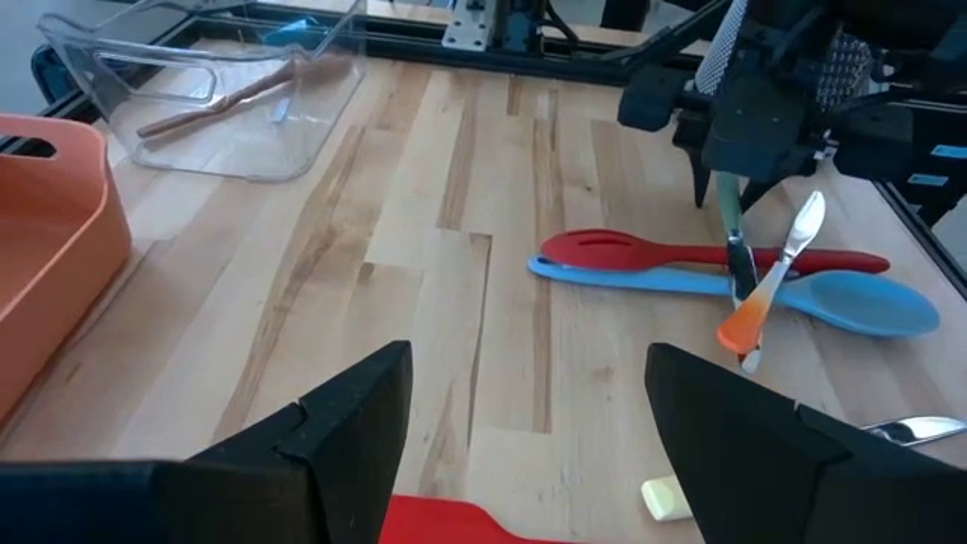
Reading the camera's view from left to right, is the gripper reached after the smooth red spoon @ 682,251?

no

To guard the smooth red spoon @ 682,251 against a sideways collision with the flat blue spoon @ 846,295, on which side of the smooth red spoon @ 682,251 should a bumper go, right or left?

right

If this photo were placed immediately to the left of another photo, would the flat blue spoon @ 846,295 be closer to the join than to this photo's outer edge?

yes

